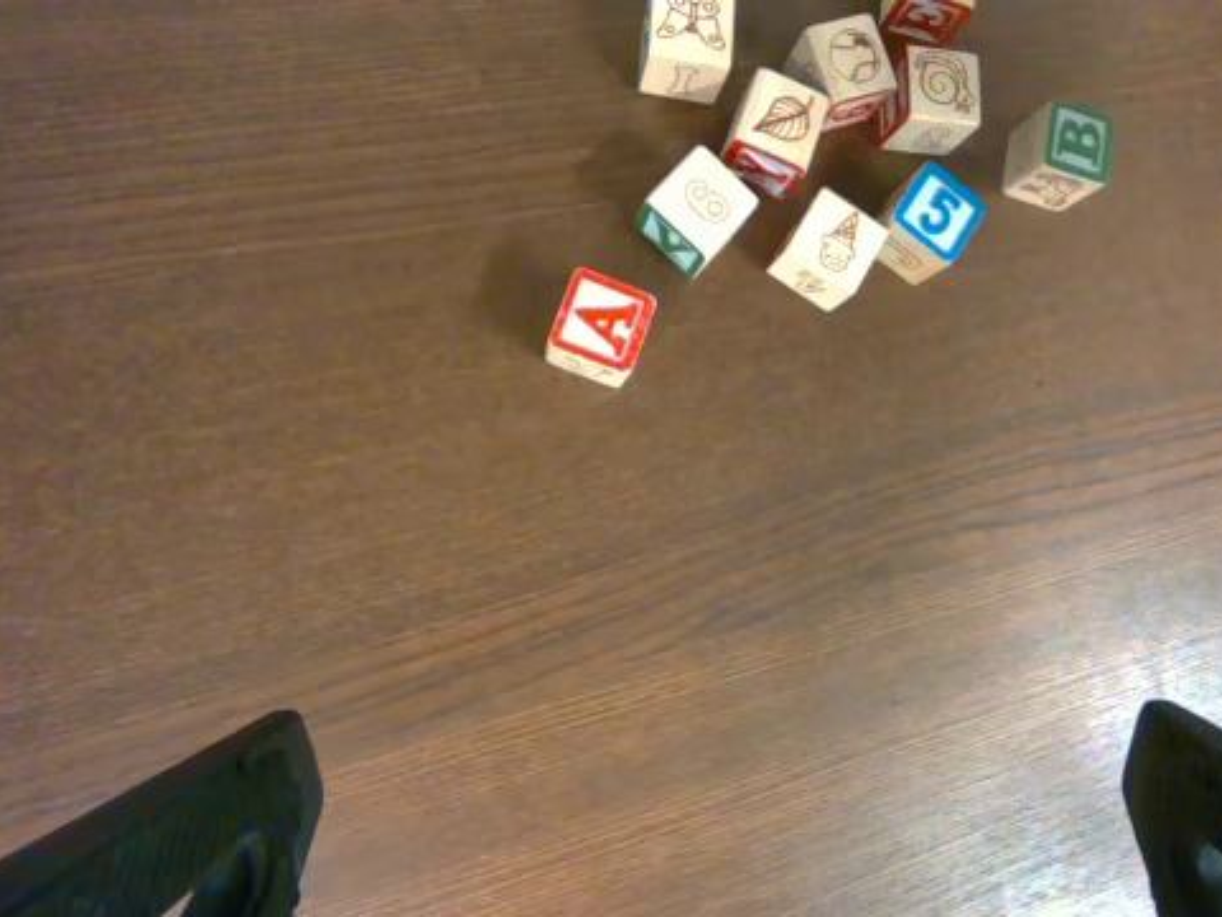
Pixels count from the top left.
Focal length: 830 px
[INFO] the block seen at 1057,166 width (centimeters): 4.1
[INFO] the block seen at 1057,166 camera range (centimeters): 32.9
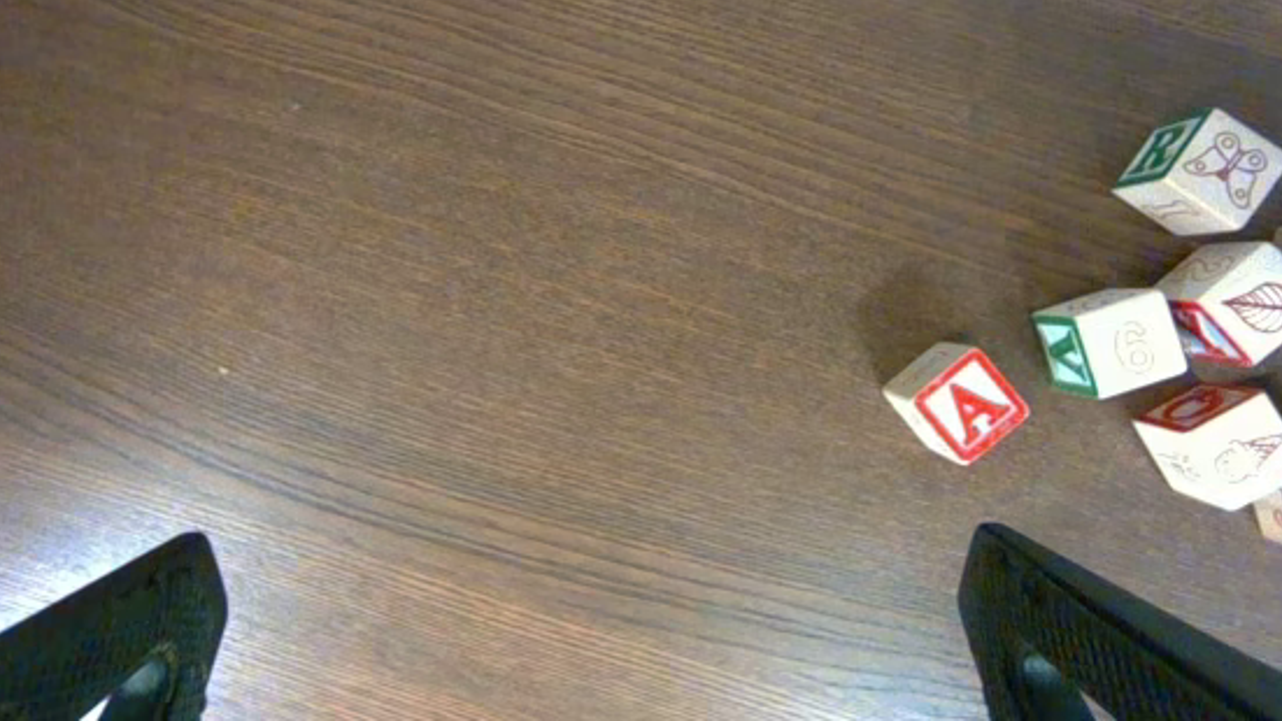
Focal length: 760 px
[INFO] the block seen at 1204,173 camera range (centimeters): 24.9
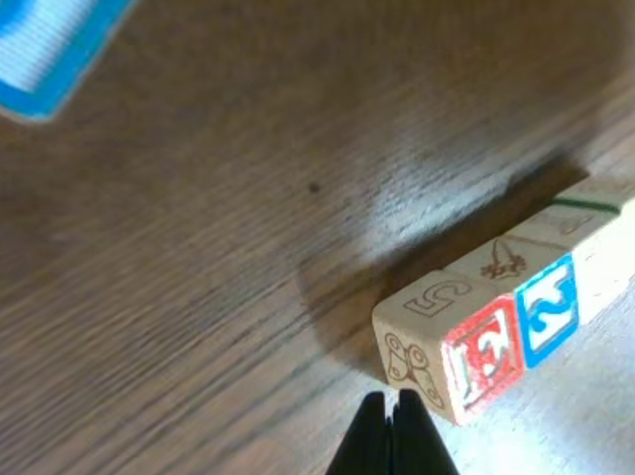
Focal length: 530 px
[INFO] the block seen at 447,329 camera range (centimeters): 14.0
